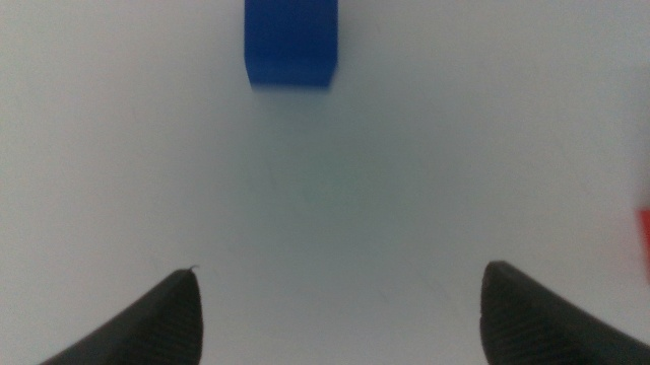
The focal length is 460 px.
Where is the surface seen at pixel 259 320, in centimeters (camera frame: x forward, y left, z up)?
(29.2, 4.5, -8.7)

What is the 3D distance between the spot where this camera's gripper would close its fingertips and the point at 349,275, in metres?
0.18

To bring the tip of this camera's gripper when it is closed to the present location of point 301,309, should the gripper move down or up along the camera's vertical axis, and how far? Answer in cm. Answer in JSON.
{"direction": "down", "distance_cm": 5.2}

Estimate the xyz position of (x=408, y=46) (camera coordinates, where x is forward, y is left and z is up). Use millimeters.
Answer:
(309, -53, 93)

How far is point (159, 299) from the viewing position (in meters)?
0.10

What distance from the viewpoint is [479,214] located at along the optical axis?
1.004ft

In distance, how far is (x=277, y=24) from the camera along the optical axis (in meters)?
0.25

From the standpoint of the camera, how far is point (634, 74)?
32.0 centimetres

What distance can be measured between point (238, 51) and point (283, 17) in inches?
2.23

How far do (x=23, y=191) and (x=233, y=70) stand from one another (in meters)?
0.15

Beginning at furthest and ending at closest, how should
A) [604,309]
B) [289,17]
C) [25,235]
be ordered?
[604,309] > [25,235] > [289,17]

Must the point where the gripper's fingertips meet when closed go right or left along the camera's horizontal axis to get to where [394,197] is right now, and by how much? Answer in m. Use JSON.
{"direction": "right", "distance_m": 0.039}

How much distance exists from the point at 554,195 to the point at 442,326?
0.12 metres

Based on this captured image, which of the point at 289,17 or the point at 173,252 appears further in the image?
the point at 173,252

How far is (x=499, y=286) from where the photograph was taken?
10.6cm

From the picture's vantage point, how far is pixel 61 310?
282mm

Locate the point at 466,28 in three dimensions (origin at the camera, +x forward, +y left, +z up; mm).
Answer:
(312, -92, 106)

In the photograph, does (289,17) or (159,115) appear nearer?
(289,17)

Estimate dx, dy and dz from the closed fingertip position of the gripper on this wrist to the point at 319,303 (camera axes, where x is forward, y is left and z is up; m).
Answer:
(0.177, 0.011, -0.048)

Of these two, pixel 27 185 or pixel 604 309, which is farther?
pixel 604 309

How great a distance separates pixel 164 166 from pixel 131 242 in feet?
0.17

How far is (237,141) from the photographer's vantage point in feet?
0.97

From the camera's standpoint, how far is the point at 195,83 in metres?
0.29

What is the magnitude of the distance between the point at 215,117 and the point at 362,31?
112 mm

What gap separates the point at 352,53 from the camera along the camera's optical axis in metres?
0.30

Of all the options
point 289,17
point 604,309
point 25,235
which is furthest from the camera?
point 604,309
